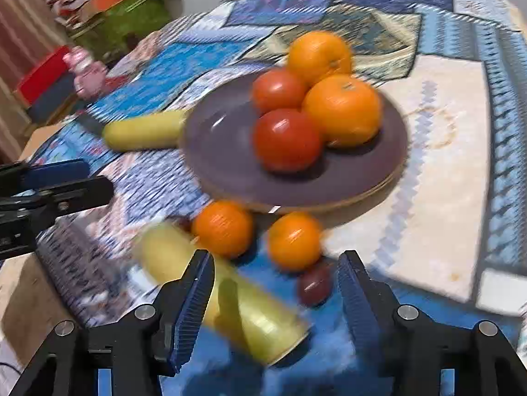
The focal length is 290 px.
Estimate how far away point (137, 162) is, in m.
0.259
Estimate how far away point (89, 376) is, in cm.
5.2
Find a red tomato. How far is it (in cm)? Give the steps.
Location: (288, 144)
Edges: (271, 111), (301, 170)
Apparent size = sqrt((301 - 271)**2 + (170 - 111)**2) = 66 px
Real size ~ 4.6 cm
Depth = focal length * real size / apparent size = 290 * 4.6 / 66 = 20.2 cm
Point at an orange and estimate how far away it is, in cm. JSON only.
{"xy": [342, 104], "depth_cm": 19.9}
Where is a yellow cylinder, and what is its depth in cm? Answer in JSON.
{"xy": [242, 312], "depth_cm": 12.7}
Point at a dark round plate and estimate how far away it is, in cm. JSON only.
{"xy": [217, 133], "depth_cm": 24.8}
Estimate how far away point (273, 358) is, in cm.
11.6
